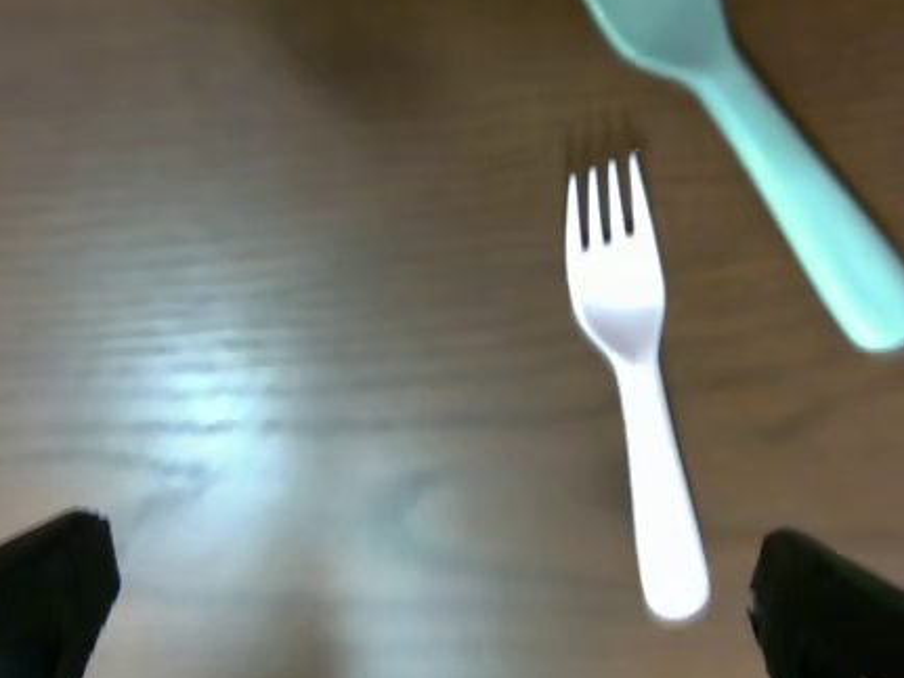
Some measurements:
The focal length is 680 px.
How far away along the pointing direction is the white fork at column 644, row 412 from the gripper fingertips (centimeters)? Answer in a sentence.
Projected onto the approach axis, the distance from the fingertips to the white fork at column 644, row 412 comes to 10.2 centimeters.

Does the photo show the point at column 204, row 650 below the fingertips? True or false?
True.

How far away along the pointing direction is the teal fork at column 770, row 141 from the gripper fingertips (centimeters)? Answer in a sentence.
Projected onto the approach axis, the distance from the fingertips to the teal fork at column 770, row 141 comes to 10.4 centimeters.

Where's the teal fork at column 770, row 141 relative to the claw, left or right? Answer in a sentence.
The side of the gripper that the teal fork at column 770, row 141 is on is the right.

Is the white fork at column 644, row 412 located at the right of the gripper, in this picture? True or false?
True

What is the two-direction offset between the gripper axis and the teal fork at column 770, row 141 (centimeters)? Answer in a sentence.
The in-plane displacement from the gripper axis to the teal fork at column 770, row 141 amounts to 8.6 centimeters right and 4.2 centimeters up.

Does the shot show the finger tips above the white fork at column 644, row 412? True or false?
False.

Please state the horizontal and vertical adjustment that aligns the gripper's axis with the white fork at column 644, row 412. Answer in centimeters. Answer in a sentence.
Aligning the claw with the white fork at column 644, row 412 in the gripper frame takes 6.4 centimeters right and 3.7 centimeters down.

